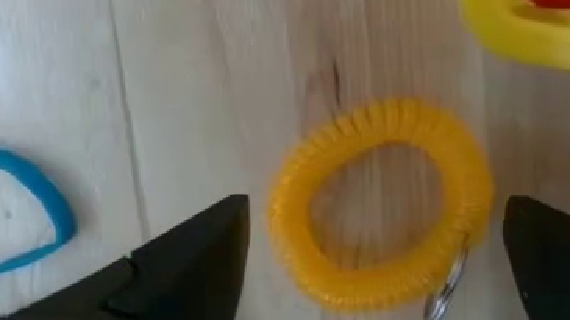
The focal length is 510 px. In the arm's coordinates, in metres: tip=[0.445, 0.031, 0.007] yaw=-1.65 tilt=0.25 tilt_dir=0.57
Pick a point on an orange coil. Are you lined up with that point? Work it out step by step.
Orange coil: pixel (386, 284)
Where the gripper would land: (382, 191)
Offset right in the image ≈ 0.002 m
Offset up in the image ≈ -0.021 m
Image right, in the arm's axes = (cos(yaw), sin(yaw)) = (cos(-1.65), sin(-1.65)) = (-0.079, -0.997)
Image up, in the arm's axes = (-sin(yaw), cos(yaw)) = (0.997, -0.079)
Move = offset right × image right + offset up × image up = 0.002 × (-0.079, -0.997) + (-0.021) × (0.997, -0.079) = (-0.021, 0.000) m
Target = tip + move = (0.445, 0.031) + (-0.021, 0.000) = (0.424, 0.031) m
Distance to move = √((-0.021)² + 0.000²) = 0.021 m
Lined up (within 0.02 m)? 0.021 ≥ 0.02, so no
